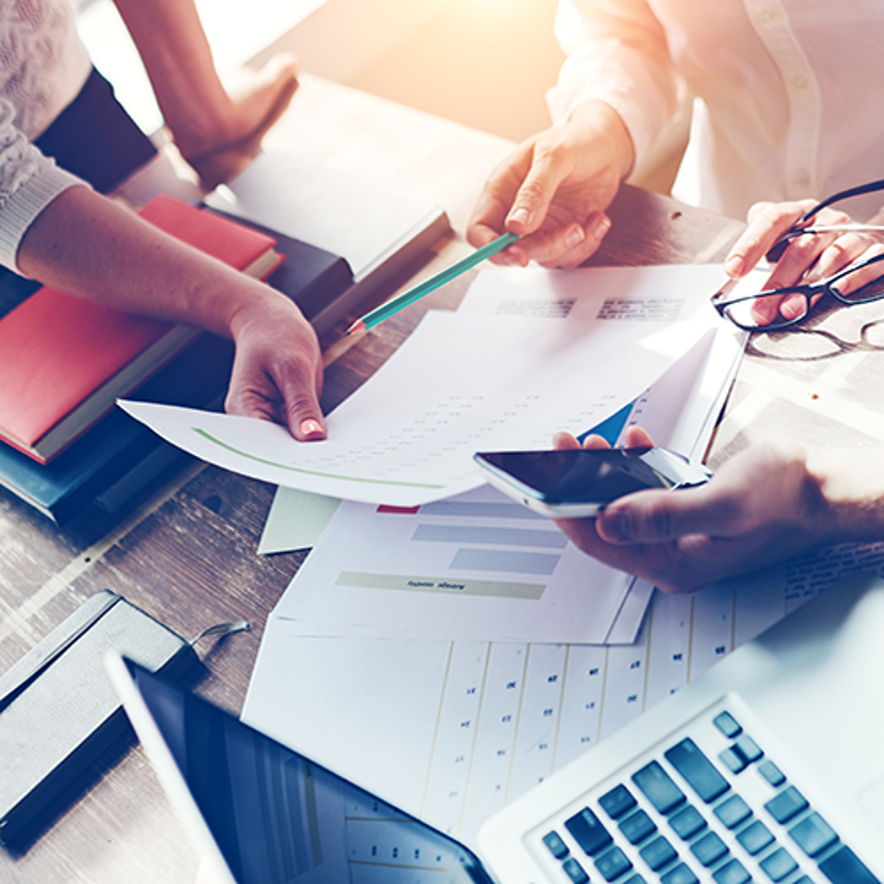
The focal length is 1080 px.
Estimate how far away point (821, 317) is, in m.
0.681
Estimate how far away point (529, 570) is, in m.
0.591
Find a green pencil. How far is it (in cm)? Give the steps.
Position in the image: (430, 285)
Edges: (347, 333), (517, 236)
Size in the image = √((517 − 347)² + (333 − 236)²) = 196 px
Physical size ≈ 12.3 cm
Distance = focal length × physical size ÷ size in the image = 1080 × 12.3 ÷ 196 = 67.8 cm
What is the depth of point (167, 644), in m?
0.596
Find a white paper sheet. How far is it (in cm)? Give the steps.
Position in the image: (465, 395)
Edges: (163, 437), (715, 315)
Size in the image = √((715 − 163)² + (437 − 315)²) = 565 px
Physical size ≈ 34.9 cm
Distance = focal length × physical size ÷ size in the image = 1080 × 34.9 ÷ 565 = 66.7 cm
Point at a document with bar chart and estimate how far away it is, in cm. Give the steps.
Position in the image: (457, 575)
Edges: (304, 564), (630, 586)
Size in the image = √((630 − 304)² + (586 − 564)²) = 327 px
Physical size ≈ 18.1 cm
Distance = focal length × physical size ÷ size in the image = 1080 × 18.1 ÷ 327 = 59.8 cm
